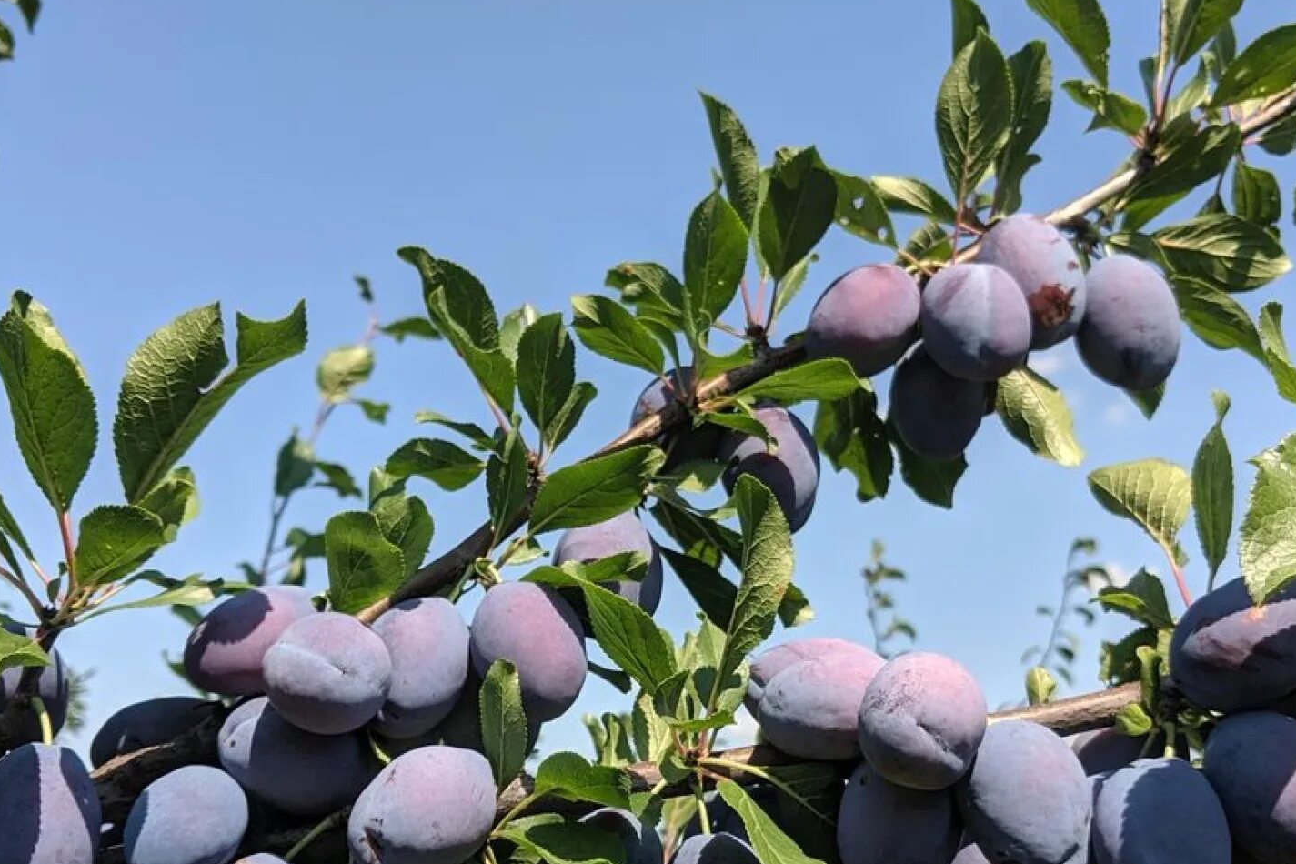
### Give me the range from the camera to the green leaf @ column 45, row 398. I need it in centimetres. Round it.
Around 41 centimeters.

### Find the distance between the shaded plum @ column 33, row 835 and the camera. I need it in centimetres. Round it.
Around 39 centimeters.

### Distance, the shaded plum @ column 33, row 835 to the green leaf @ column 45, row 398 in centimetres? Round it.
Around 11 centimeters.

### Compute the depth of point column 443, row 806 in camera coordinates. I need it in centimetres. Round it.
Around 39 centimeters.

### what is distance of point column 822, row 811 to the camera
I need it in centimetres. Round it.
Around 42 centimeters.

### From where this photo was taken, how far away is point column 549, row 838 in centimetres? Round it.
Around 39 centimeters.

